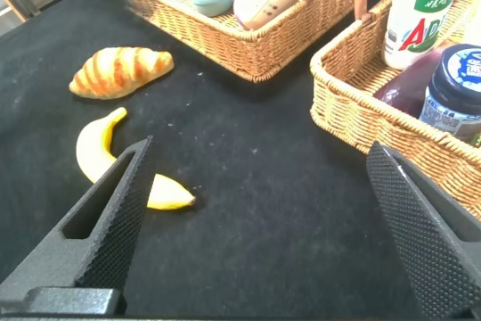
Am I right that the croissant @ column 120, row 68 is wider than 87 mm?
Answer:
no
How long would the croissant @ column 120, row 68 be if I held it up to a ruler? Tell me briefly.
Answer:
I'd put the croissant @ column 120, row 68 at 124 mm.
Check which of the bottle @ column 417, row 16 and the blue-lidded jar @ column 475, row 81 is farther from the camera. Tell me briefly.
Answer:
I'd go with the bottle.
